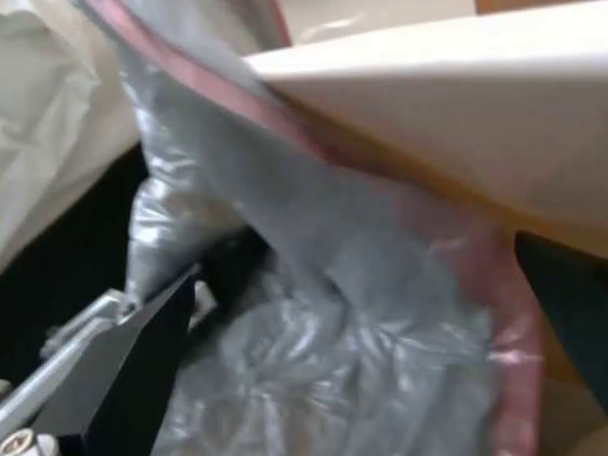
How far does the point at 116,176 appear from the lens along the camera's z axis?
0.545 metres

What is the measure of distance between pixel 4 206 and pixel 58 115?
0.295 feet

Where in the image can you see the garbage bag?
(320,317)

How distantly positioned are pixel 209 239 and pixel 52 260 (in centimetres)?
42.7

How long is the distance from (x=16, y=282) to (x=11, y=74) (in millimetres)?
177

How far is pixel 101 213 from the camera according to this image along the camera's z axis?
1.770 ft

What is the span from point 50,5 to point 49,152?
0.389 ft

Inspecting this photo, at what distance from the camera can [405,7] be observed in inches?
12.53

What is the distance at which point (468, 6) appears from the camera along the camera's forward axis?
0.944 ft

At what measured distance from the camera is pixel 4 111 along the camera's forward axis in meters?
0.419

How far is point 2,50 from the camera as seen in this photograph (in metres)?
0.400

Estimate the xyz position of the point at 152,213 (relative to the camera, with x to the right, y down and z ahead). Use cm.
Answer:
(-6.0, -0.4, 16.4)

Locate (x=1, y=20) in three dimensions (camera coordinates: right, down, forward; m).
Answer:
(-0.284, -0.147, 0.386)

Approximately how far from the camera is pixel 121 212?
56.4 centimetres

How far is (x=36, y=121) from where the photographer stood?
44.1 cm

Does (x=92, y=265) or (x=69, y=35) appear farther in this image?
(x=92, y=265)
